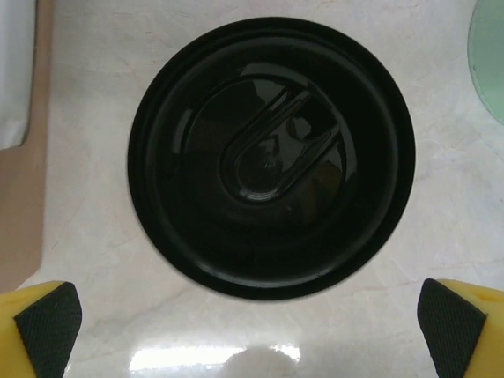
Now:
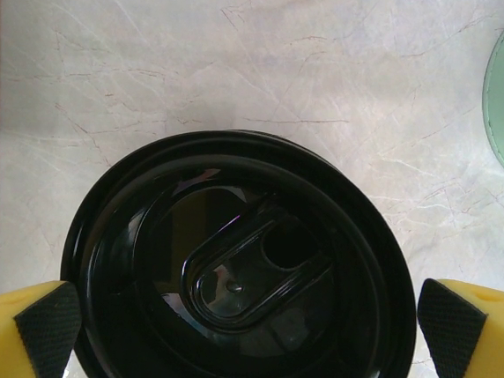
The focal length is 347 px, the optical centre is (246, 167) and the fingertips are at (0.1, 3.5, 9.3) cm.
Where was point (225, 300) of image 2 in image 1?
[258, 177]
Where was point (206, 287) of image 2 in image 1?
[242, 168]
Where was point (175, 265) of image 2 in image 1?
[215, 153]
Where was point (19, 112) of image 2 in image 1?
[70, 45]
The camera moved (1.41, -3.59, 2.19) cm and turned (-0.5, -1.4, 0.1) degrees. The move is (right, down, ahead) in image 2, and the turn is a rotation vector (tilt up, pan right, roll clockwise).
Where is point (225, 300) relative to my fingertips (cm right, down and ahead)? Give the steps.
Match in image 1: (258, 177)
Lens distortion: small
With the camera's turn undone = (258, 177) rotated by (0.5, 1.4, -0.1) degrees = (267, 174)
Parallax in y = 174 - 300 = -126 px
Pixels from centre = 174 - 167 = 7 px
Depth = (focal length * move down - pixels from centre * move ahead) / parallax = (347 * (-3.59) - 7 * 2.19) / (-126) = (-1245.73 - 15.33) / (-126) = -1261.06 / (-126) = 10.0 cm
Right of the camera = (x - centre x) * depth / focal length = (225 - 246) * 10.0 / 347 = -0.6 cm
Down from the camera = (y - centre y) * depth / focal length = (300 - 167) * 10.0 / 347 = 3.8 cm
Offset = (right, down, depth) - fingertips = (-0.6, 3.8, 10.0) - (0.1, 3.5, 9.3) = (-0.7, 0.3, 0.7) cm
Between the fingers? maybe
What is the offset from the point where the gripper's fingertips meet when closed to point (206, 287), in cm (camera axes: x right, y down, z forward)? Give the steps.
Match in image 1: (242, 168)
Lens distortion: small
With the camera's turn undone = (242, 168) rotated by (0.5, 1.4, -0.1) degrees = (250, 165)
Parallax in y = 165 - 287 = -122 px
Pixels from centre = 165 - 167 = -2 px
Depth = (focal length * move down - pixels from centre * move ahead) / parallax = (347 * (-3.59) - (-2) * 2.19) / (-122) = (-1245.73 - (-4.38)) / (-122) = -1241.35 / (-122) = 10.2 cm
Right of the camera = (x - centre x) * depth / focal length = (206 - 246) * 10.2 / 347 = -1.2 cm
Down from the camera = (y - centre y) * depth / focal length = (287 - 167) * 10.2 / 347 = 3.5 cm
Offset = (right, down, depth) - fingertips = (-1.2, 3.5, 10.2) - (0.1, 3.5, 9.3) = (-1.3, 0.0, 0.9) cm
Between the fingers? maybe
